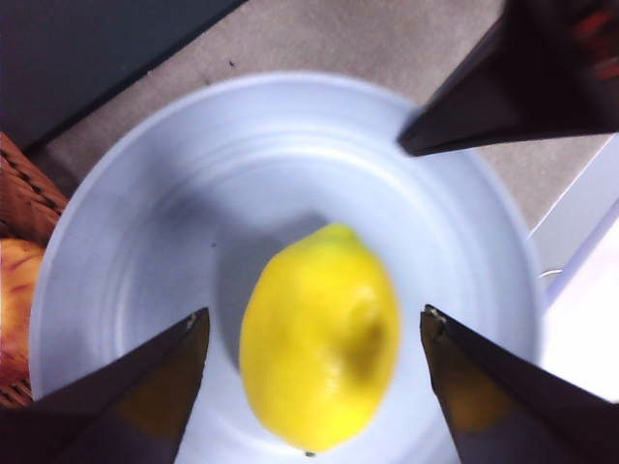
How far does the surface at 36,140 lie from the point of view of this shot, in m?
0.292m.

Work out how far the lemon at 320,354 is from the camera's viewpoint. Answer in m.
0.109m.

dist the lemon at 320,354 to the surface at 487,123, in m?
0.105m.

